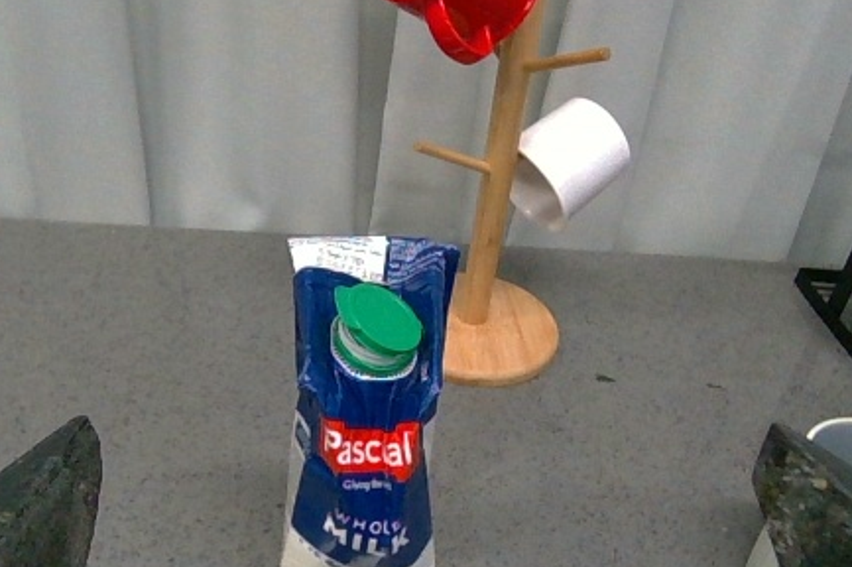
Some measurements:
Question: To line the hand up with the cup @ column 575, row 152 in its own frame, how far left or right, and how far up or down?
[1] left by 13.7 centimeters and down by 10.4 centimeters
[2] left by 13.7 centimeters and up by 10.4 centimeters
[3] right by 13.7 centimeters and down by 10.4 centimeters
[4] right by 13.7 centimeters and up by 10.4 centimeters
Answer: 3

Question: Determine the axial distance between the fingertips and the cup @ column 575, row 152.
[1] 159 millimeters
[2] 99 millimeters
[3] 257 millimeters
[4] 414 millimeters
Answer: 4

